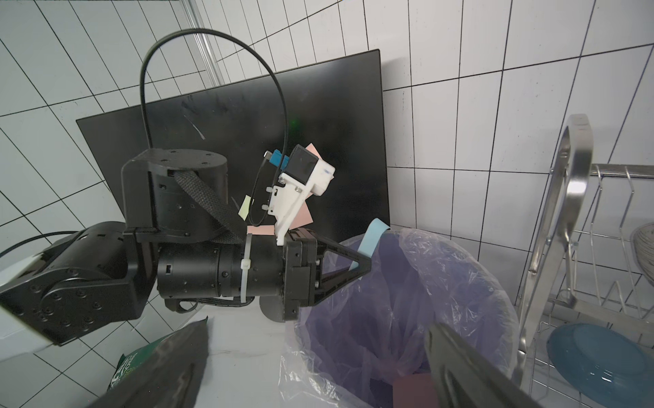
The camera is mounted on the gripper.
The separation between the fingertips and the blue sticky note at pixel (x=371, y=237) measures 14.6 cm.
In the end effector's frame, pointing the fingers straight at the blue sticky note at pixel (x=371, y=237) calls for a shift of 5.2 cm to the right and 4.3 cm down.
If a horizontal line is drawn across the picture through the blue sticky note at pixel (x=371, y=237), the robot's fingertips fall below it.
